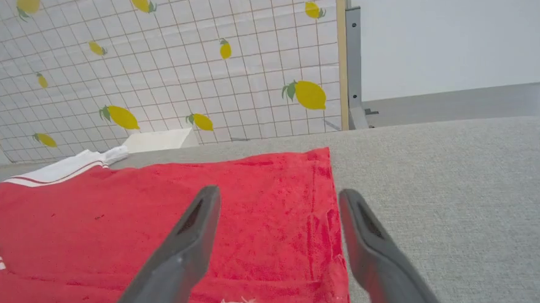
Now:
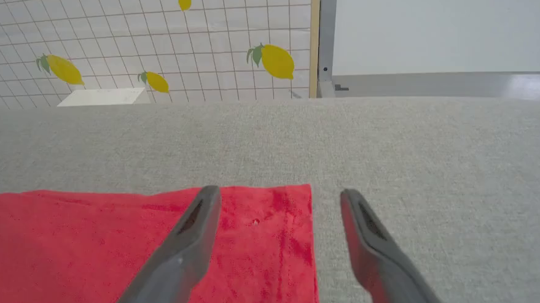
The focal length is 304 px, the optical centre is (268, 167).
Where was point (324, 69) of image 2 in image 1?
[353, 96]
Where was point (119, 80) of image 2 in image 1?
[170, 123]
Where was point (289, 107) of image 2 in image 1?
[332, 140]
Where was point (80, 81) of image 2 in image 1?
[136, 126]
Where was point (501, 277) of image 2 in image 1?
[525, 270]
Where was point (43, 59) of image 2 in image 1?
[105, 109]
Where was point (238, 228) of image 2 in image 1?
[306, 241]
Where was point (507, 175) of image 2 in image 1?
[529, 187]
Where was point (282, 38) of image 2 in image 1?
[314, 74]
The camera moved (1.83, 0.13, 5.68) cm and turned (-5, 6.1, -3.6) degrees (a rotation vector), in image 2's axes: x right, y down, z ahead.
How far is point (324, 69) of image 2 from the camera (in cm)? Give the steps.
Same point in image 1: (353, 96)
Lens distortion: small
Without the rotation = (353, 96) rotated by (5, -6.1, 3.6) degrees = (326, 74)
Parallax in y = 74 − 69 = 5 px, too small to triangulate
Estimated depth ≈ 91.9 cm
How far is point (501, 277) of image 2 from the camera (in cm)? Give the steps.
Same point in image 1: (525, 270)
Lens distortion: too large to triangulate
Estimated depth ≈ 15.2 cm
